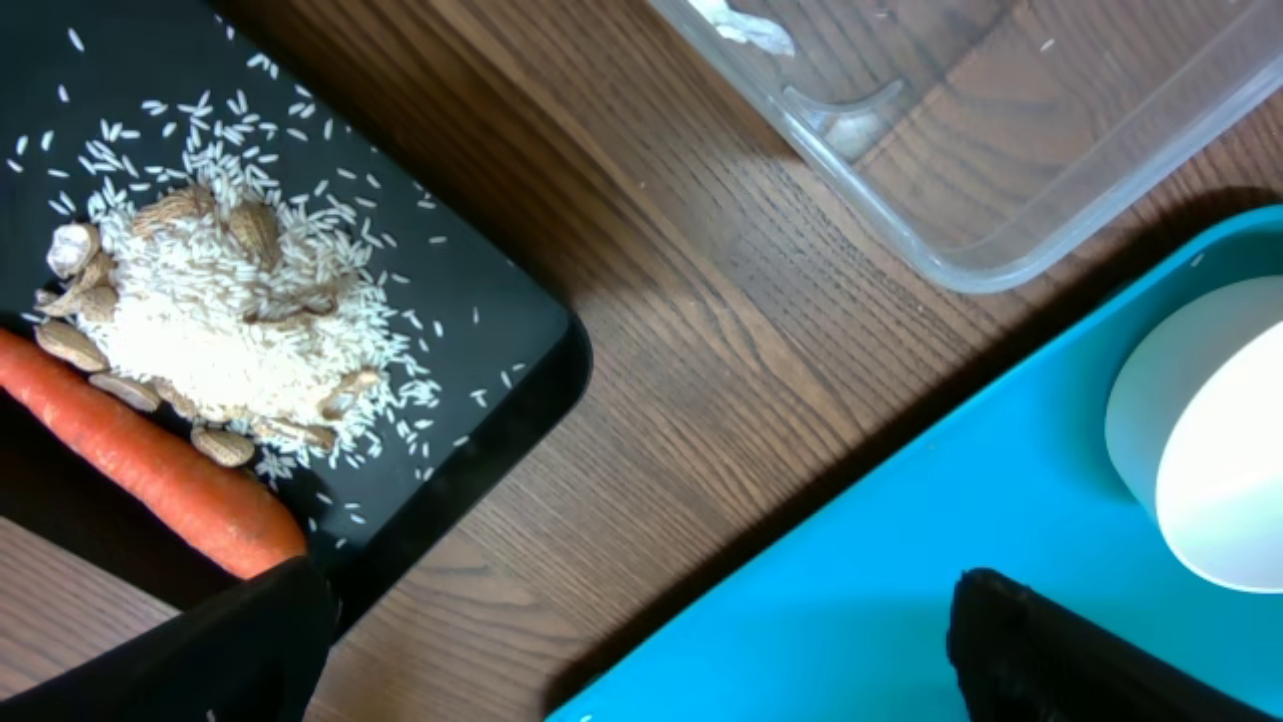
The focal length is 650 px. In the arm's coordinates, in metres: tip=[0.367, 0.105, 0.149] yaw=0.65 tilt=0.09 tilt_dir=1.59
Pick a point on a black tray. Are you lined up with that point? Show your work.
Black tray: pixel (482, 343)
Spot straight below the gripper: (621, 293)
Error right in the image ~ -0.052 m
Error up in the image ~ -0.019 m
Image right, in the arm's axes = (cos(yaw), sin(yaw)) = (cos(0.65), sin(0.65)) = (0.796, 0.605)
Image up, in the arm's axes = (-sin(yaw), cos(yaw)) = (-0.605, 0.796)
Move = error right * image right + error up * image up = -0.052 * (0.796, 0.605) + (-0.019) * (-0.605, 0.796) = (-0.030, -0.047) m
Goal = tip + move = (0.367, 0.105) + (-0.030, -0.047) = (0.337, 0.058) m
Distance to move = sqrt((-0.030)**2 + (-0.047)**2) = 0.056 m
Lined up (within 0.02 m)? 0.056 >= 0.02, so no
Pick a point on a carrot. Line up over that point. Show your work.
Carrot: pixel (139, 472)
Spot straight below the gripper: (621, 293)
Error right in the image ~ -0.177 m
Error up in the image ~ -0.060 m
Image right, in the arm's axes = (cos(yaw), sin(yaw)) = (cos(0.65), sin(0.65)) = (0.796, 0.605)
Image up, in the arm's axes = (-sin(yaw), cos(yaw)) = (-0.605, 0.796)
Move = error right * image right + error up * image up = -0.177 * (0.796, 0.605) + (-0.060) * (-0.605, 0.796) = (-0.105, -0.155) m
Goal = tip + move = (0.367, 0.105) + (-0.105, -0.155) = (0.262, -0.050) m
Distance to move = sqrt((-0.105)**2 + (-0.155)**2) = 0.187 m
Lined up already (within 0.02 m)? 0.187 >= 0.02, so no
